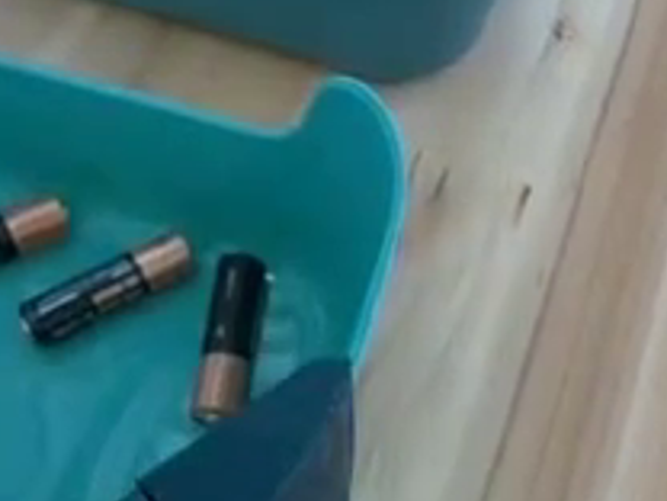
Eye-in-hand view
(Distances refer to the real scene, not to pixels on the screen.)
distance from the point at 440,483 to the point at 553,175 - 4.4 in.
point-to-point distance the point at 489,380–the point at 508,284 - 1.3 in.
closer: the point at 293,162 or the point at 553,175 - The point at 293,162.
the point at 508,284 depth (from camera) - 12.5 in.
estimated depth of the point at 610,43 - 14.6 in.
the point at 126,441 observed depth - 11.3 in.
